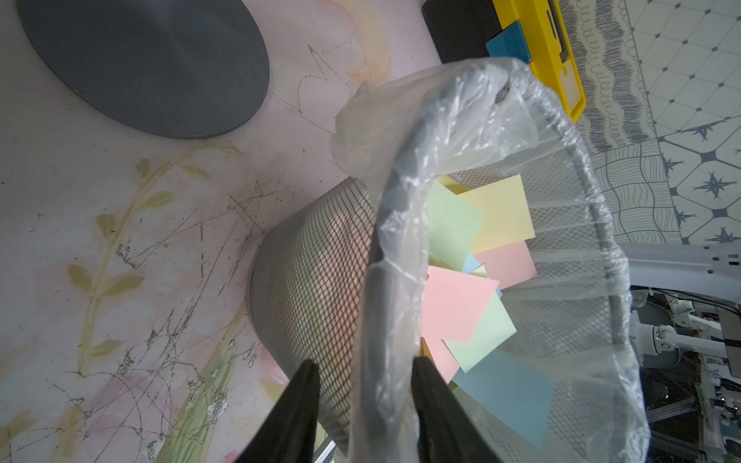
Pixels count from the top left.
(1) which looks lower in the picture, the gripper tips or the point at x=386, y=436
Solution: The point at x=386, y=436.
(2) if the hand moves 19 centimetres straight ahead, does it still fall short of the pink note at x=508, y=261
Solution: No.
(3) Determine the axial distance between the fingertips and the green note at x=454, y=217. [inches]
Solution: 4.5 inches.
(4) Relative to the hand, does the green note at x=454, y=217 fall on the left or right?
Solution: Right.
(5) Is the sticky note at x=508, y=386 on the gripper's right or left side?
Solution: Right.
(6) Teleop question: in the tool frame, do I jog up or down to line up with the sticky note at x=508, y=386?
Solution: Down.
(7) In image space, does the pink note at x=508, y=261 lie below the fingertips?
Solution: No.
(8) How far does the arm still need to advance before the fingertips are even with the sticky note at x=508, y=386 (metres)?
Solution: 0.070 metres.
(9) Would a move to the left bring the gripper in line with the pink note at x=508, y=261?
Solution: No.
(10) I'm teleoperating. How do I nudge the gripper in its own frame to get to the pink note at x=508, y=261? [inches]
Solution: Right by 4.9 inches, down by 1.6 inches, forward by 5.0 inches.
